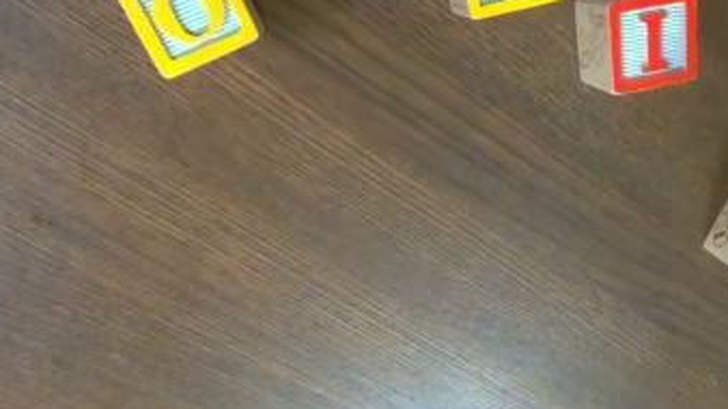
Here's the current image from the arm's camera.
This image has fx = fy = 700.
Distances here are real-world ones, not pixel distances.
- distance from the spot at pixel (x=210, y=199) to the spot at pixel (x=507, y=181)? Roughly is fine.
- 11 cm
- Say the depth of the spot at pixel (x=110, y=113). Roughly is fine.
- 25 cm
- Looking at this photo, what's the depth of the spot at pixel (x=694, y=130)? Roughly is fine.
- 26 cm
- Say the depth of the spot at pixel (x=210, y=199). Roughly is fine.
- 26 cm
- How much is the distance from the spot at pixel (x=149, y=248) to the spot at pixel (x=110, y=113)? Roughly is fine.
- 5 cm
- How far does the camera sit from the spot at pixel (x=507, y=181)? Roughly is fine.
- 26 cm
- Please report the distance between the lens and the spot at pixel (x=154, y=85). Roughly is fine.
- 25 cm
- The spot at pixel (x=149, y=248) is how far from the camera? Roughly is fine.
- 26 cm
